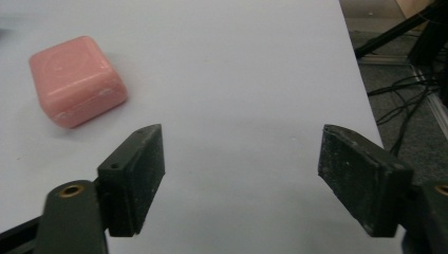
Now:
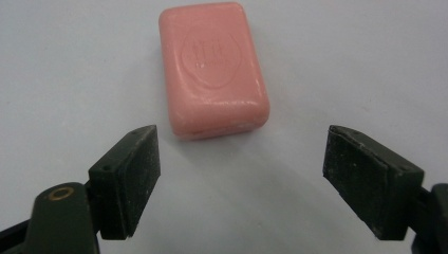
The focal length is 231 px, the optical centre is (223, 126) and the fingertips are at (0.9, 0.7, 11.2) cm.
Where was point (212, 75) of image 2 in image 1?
[69, 71]
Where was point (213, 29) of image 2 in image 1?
[68, 50]
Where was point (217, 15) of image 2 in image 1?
[70, 44]
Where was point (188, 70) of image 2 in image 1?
[51, 75]
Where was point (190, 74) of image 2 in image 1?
[53, 76]
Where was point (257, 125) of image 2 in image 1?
[116, 90]
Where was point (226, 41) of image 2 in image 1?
[78, 53]
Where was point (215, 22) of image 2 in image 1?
[69, 48]
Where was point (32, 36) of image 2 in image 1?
out of view
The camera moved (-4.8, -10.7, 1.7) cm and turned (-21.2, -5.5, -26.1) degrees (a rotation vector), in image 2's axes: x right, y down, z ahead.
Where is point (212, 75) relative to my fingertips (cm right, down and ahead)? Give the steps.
Match in image 1: (69, 71)
Lens distortion: small
With the camera's turn undone = (69, 71) rotated by (21.2, 5.5, 26.1) degrees = (134, -99)
Disparity in y = -99 - 75 = -174 px
Pixels from centre = -99 - 126 = -225 px
Depth = (focal length * move down - pixels from centre * move ahead) / disparity = (231 * (-10.7) - (-225) * 1.7) / (-174) = (-2471.7 - (-382.5)) / (-174) = -2089.2 / (-174) = 12.0 cm
Right of the camera = (x - centre x) * depth / focal length = (212 - 223) * 12.0 / 231 = -0.6 cm
Down from the camera = (y - centre y) * depth / focal length = (75 - 126) * 12.0 / 231 = -2.6 cm
Offset = (right, down, depth) - fingertips = (-0.6, -2.6, 12.0) - (0.9, 0.7, 11.2) = (-1.5, -3.3, 0.8) cm
Between the fingers? no
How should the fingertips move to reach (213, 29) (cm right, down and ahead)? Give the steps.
Match in image 1: (68, 50)
Lens distortion: small
With the camera's turn undone = (68, 50) rotated by (21.2, 5.5, 26.1) degrees = (140, -130)
Disparity in y = -130 - 29 = -159 px
Pixels from centre = -130 - 126 = -256 px
Depth = (focal length * move down - pixels from centre * move ahead) / disparity = (231 * (-10.7) - (-256) * 1.7) / (-159) = (-2471.7 - (-435.2)) / (-159) = -2036.5 / (-159) = 12.8 cm
Right of the camera = (x - centre x) * depth / focal length = (213 - 223) * 12.8 / 231 = -0.6 cm
Down from the camera = (y - centre y) * depth / focal length = (29 - 126) * 12.8 / 231 = -5.4 cm
Offset = (right, down, depth) - fingertips = (-0.6, -5.4, 12.8) - (0.9, 0.7, 11.2) = (-1.5, -6.1, 1.6) cm
Between the fingers? no
